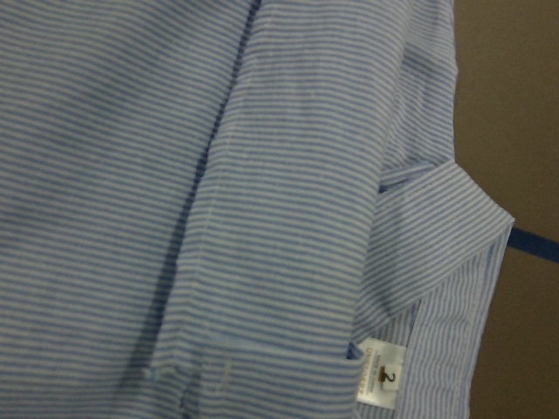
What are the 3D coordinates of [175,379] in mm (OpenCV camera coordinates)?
(-34, 55, 130)

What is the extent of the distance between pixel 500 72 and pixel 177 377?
7.61 inches

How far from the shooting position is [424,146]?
0.18 meters

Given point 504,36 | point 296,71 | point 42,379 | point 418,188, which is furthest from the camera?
point 504,36

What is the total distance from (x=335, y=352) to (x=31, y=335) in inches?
3.73

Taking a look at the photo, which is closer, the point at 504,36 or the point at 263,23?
the point at 263,23

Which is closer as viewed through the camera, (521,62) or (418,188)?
(418,188)

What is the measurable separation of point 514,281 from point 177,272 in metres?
0.15

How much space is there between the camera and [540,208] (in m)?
0.19

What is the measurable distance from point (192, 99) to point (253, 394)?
0.10 metres

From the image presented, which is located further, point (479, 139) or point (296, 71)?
point (479, 139)

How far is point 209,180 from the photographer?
14.3 cm

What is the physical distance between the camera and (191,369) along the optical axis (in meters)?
0.13

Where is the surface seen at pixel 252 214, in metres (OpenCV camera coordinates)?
(-0.009, 0.002, 0.136)

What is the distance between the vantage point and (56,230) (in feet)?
0.43

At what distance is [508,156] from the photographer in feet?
0.63

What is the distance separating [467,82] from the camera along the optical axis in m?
0.19

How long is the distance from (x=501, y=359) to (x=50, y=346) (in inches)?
7.21

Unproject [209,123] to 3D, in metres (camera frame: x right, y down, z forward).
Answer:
(-0.026, -0.031, 0.149)

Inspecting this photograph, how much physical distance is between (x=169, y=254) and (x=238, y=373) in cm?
4.6

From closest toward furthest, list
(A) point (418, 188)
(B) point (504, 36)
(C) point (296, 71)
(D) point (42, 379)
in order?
(D) point (42, 379) < (C) point (296, 71) < (A) point (418, 188) < (B) point (504, 36)

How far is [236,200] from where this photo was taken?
13.8 cm

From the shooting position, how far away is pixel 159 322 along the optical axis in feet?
0.45
